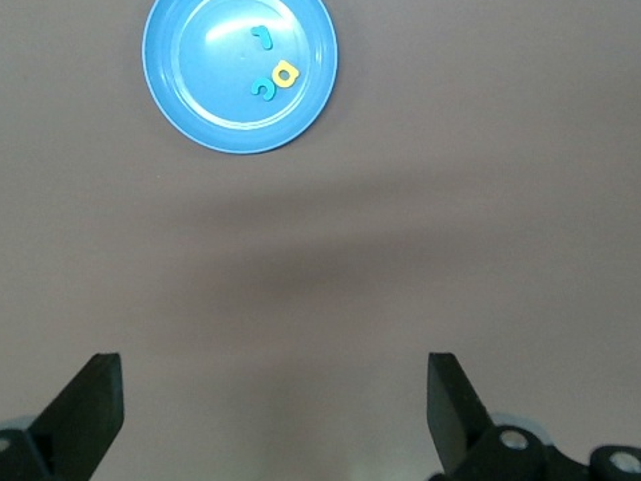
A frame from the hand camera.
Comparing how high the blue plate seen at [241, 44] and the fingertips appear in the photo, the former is higher.
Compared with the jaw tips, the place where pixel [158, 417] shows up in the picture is lower.
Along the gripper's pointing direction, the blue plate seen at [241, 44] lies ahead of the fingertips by 39 centimetres.
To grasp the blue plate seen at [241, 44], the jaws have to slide left.
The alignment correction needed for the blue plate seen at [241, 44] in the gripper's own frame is 6 centimetres to the left and 16 centimetres up.
